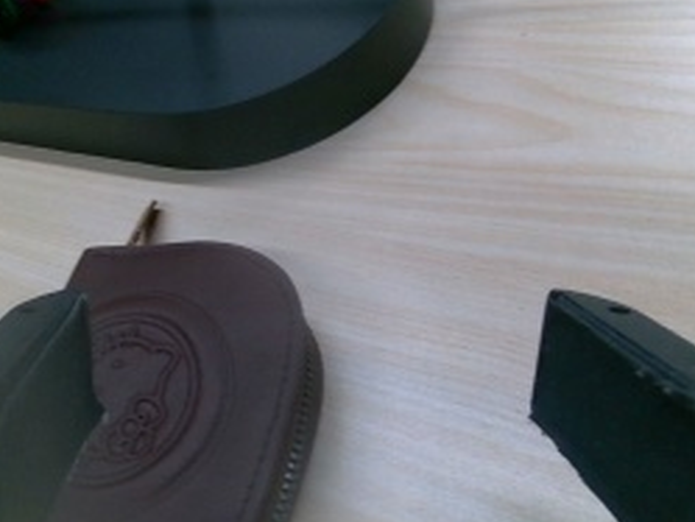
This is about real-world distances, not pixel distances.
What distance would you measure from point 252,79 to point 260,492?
17.3 centimetres

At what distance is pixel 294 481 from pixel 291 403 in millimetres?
20

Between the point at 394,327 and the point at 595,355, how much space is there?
8.9cm

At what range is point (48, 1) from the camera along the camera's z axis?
0.330m

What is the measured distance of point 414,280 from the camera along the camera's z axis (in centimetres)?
18.4

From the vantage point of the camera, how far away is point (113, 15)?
30.3 cm

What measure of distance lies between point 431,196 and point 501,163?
0.024 metres

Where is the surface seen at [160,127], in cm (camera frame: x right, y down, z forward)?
(-6.7, -4.8, 21.2)

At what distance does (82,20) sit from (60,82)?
4.8 cm

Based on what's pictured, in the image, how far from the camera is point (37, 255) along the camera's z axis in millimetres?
221

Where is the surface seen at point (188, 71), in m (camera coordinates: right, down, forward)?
(-0.070, -0.083, 0.262)

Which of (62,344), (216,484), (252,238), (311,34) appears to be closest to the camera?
(62,344)

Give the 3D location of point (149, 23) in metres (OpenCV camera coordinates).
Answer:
(-0.097, -0.116, 0.290)

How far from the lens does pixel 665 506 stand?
0.256ft

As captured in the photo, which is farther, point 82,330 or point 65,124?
point 65,124

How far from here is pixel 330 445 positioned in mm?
160

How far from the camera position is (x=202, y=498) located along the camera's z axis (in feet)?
0.431

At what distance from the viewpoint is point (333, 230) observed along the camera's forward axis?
0.656 feet

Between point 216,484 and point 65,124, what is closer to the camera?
point 216,484

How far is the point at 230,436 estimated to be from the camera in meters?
0.139

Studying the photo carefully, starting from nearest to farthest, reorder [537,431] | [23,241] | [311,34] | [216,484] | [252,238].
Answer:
[216,484]
[537,431]
[252,238]
[23,241]
[311,34]

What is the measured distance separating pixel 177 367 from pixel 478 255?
0.303 feet

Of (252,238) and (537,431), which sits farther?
(252,238)
